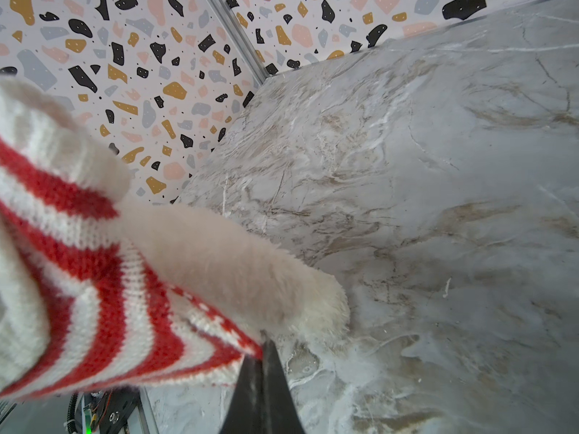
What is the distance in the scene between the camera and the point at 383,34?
0.531m

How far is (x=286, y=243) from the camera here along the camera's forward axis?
35.4cm

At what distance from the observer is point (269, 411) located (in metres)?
0.063

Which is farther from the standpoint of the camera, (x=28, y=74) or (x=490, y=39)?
(x=28, y=74)

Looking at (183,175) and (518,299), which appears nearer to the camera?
(518,299)

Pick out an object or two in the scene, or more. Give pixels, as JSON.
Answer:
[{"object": "furry limb", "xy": [239, 270]}]

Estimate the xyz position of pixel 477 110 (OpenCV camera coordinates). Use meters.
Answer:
(0.220, -0.119, 0.319)

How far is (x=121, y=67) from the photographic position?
21.70 inches

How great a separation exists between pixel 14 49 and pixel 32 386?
0.696 metres

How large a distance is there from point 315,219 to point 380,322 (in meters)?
0.150

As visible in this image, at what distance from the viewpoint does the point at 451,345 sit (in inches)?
8.37

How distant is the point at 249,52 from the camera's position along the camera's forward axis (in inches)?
29.03

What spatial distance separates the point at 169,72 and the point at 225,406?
71.5 cm

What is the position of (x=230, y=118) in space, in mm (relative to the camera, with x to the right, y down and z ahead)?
(-195, -299, 766)

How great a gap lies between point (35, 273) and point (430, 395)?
0.833 feet

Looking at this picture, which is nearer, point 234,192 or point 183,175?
point 234,192

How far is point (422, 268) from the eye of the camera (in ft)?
0.832

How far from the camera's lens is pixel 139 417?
0.319 m
